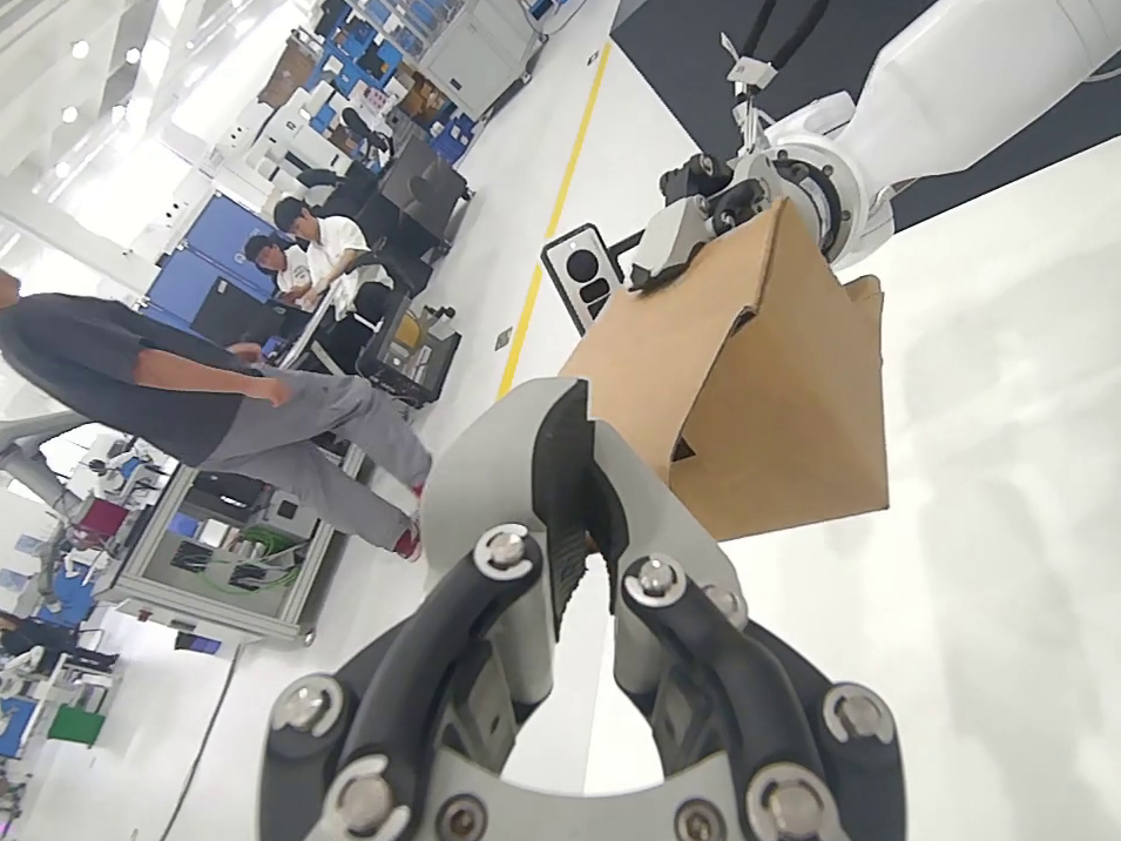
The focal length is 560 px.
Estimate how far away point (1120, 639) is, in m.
0.338
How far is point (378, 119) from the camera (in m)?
5.036
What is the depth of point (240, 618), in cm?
266.3
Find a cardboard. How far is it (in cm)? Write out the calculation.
Position in the image: (778, 444)
Opposite edges: (671, 284), (888, 501)
Size in pixels = √((888 - 671)² + (501 - 284)²) = 307 px
Real size ≈ 9.6 cm
Distance = focal length × real size / size in pixels = 560 × 9.6 / 307 = 17.5 cm
